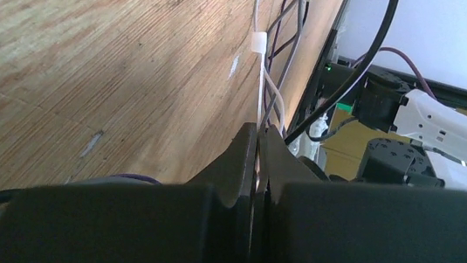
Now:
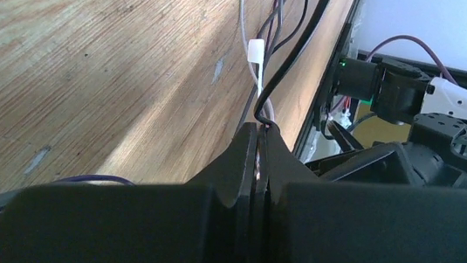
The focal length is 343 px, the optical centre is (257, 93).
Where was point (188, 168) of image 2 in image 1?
[200, 163]
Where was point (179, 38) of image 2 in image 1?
[209, 34]
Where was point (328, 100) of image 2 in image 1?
[313, 102]
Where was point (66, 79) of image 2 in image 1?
[123, 67]
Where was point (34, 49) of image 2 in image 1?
[103, 35]
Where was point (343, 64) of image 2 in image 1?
[328, 68]
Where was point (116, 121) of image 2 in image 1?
[154, 111]
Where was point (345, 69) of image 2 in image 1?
[330, 73]
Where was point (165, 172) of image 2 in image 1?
[183, 163]
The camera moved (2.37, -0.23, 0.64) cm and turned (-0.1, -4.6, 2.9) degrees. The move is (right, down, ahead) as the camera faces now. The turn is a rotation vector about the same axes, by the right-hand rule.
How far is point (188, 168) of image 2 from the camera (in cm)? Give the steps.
Match in image 1: (200, 163)
Lens distortion: small
Corrected for the turn = (200, 163) rotated by (0.1, 4.6, -2.9) degrees = (232, 164)
Parallax in x = 232 - 188 = 44 px
Pixels from centre = 232 - 257 = -25 px
Depth = (focal length * move right - pixels from centre * move ahead) / parallax = (343 * 2.37 - (-25) * 0.64) / 44 = (812.91 - (-16)) / 44 = 828.91 / 44 = 18.8 cm
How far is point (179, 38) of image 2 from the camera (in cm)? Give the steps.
Match in image 1: (209, 34)
Lens distortion: small
Corrected for the turn = (209, 34) rotated by (0.1, 4.6, -2.9) degrees = (234, 36)
Parallax in x = 234 - 179 = 55 px
Pixels from centre = 234 - 257 = -23 px
Depth = (focal length * move right - pixels from centre * move ahead) / parallax = (343 * 2.37 - (-23) * 0.64) / 55 = (812.91 - (-14.72)) / 55 = 827.63 / 55 = 15.0 cm
